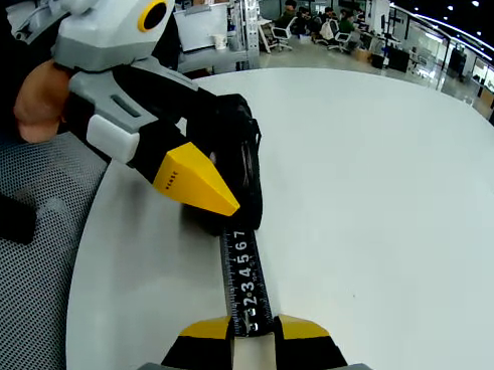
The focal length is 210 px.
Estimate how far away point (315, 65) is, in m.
2.49
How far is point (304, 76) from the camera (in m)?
0.36
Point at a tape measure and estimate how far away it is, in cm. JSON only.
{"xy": [248, 302], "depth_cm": 11.9}
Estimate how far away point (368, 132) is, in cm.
23.8
